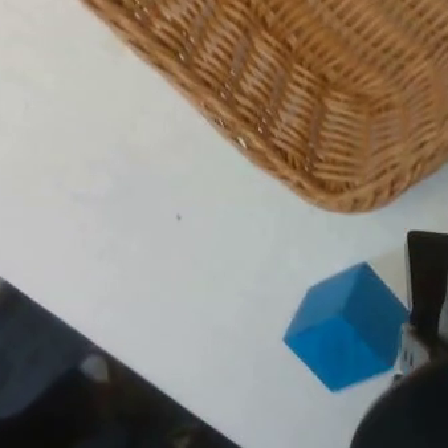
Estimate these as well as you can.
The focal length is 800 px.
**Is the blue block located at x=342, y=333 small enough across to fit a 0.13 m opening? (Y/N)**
Y.

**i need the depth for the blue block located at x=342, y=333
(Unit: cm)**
Roughly 45.9 cm from the viewpoint.

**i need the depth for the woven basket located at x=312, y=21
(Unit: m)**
0.391 m from the camera.

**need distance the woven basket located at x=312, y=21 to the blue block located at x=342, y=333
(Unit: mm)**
Roughly 174 mm in a straight line.

